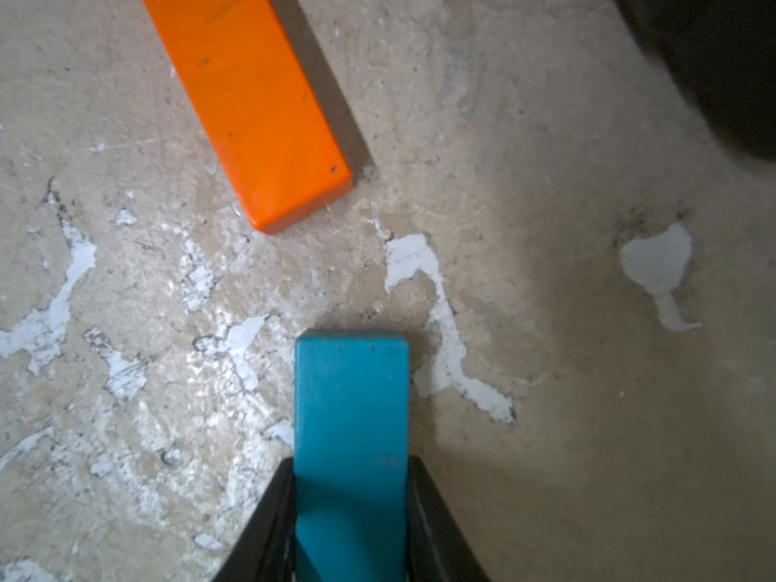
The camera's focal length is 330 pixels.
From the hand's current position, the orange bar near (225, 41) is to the left.
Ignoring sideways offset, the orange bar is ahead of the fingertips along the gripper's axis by 4 cm.
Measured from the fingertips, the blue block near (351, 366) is 3 cm away.
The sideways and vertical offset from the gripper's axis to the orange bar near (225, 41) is 3 cm left and 10 cm up.
